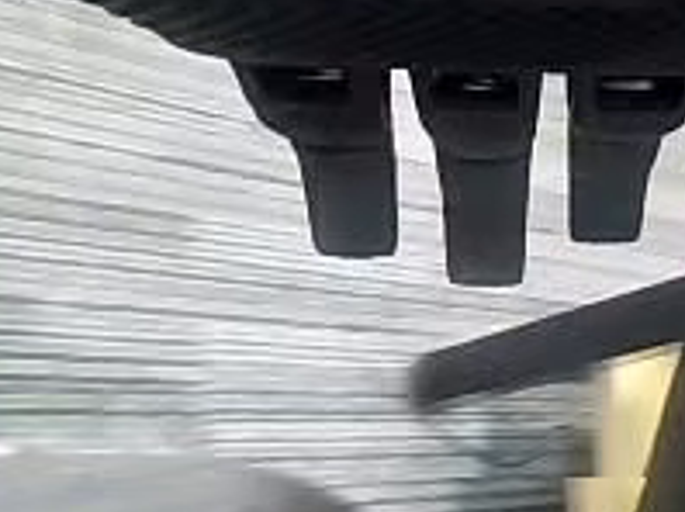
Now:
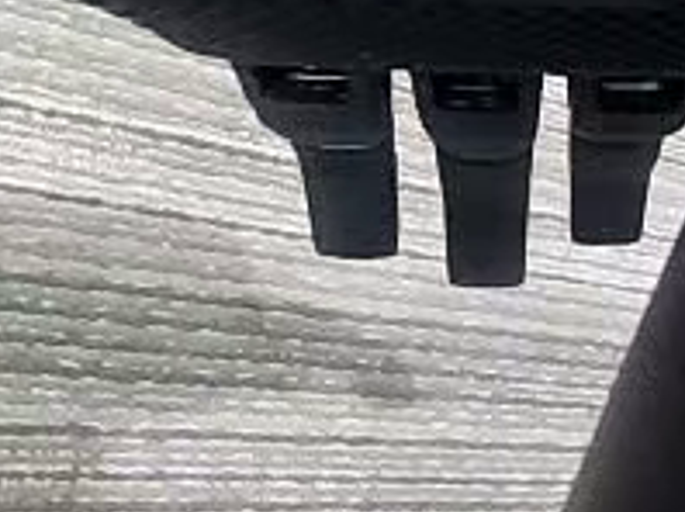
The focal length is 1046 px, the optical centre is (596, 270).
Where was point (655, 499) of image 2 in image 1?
on the gripper
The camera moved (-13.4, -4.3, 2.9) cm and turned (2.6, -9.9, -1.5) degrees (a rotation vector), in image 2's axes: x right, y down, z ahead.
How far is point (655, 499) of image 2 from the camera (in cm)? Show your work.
Match in image 1: it moves with the camera, so can't triangulate
Estimated depth ≈ 6.1 cm
